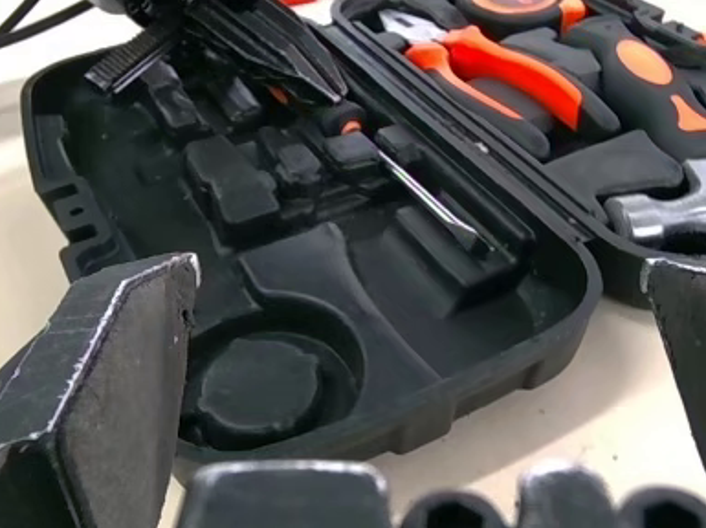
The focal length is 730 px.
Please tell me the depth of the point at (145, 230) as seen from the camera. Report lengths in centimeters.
26.0
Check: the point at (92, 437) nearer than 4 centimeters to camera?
no
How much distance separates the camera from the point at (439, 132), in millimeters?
278
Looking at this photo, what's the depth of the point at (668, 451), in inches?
7.8
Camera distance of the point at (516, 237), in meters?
0.238
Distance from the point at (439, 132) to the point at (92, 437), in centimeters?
23.0
